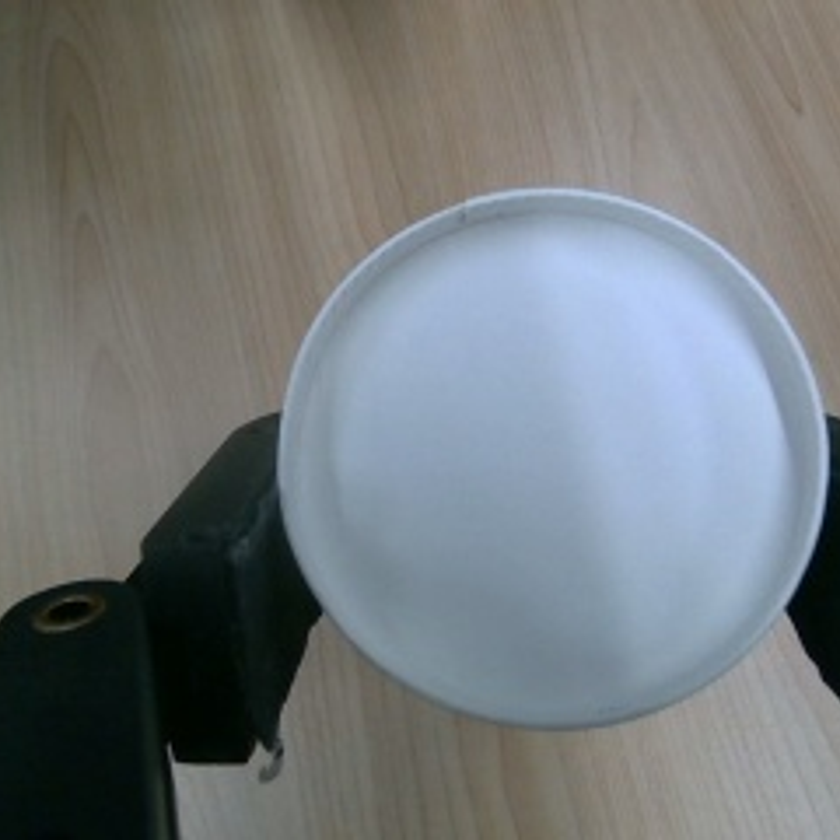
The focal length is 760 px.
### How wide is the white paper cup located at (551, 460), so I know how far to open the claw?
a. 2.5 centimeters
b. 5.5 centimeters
b. 5.5 centimeters

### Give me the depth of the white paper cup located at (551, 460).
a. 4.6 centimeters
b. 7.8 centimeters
b. 7.8 centimeters

